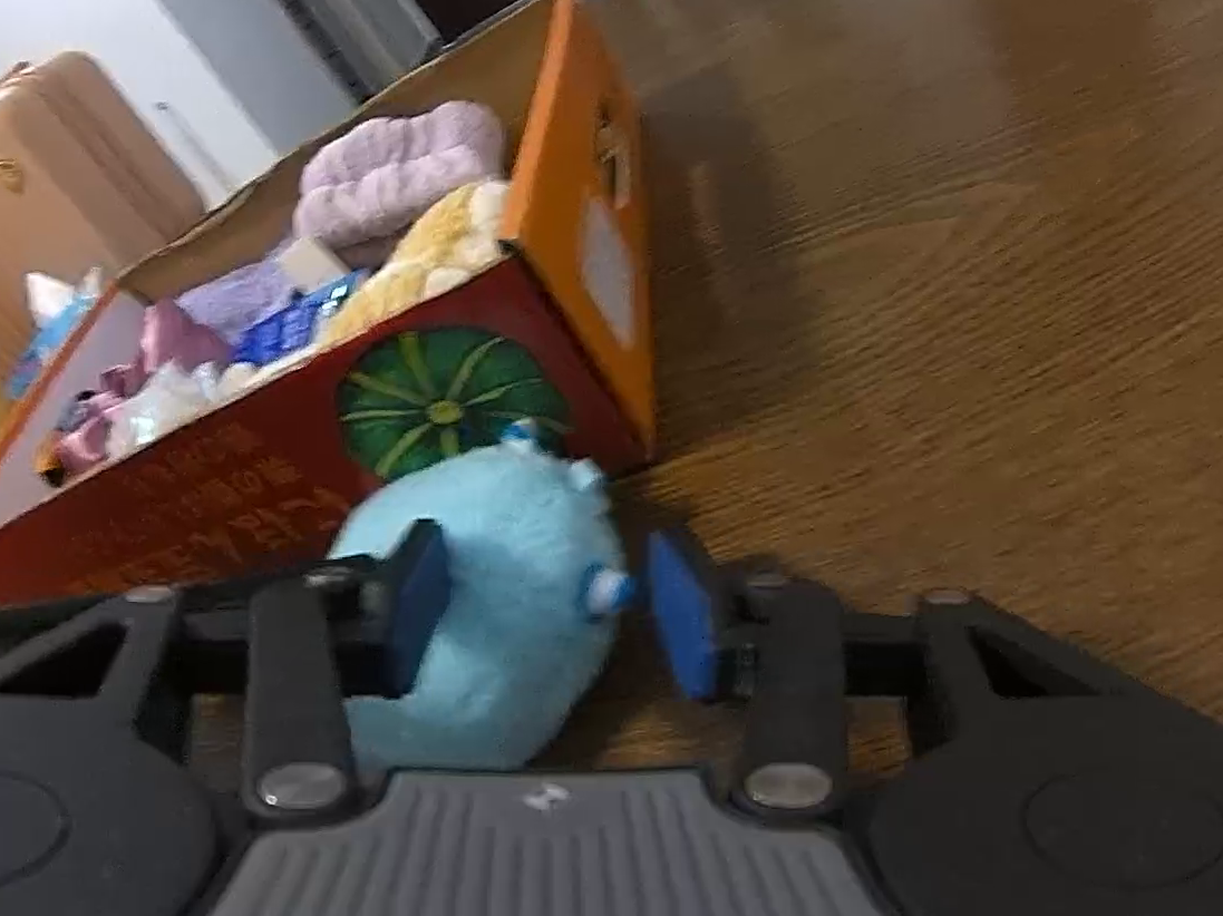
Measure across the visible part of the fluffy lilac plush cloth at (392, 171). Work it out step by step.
True size ≈ 10.7 cm
Edges: (294, 228), (494, 113)
Apparent size = √((494 - 294)² + (228 - 113)²) = 231 px
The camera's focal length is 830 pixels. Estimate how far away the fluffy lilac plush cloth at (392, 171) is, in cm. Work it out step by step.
Depth = focal length · true size / apparent size = 830 · 10.7 / 231 = 38.4 cm
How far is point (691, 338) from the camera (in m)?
0.236
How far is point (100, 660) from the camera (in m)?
0.081
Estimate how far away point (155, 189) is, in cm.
64.1
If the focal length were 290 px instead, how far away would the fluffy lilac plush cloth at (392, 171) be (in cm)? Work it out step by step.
Depth = focal length · true size / apparent size = 290 · 10.7 / 231 = 13.4 cm
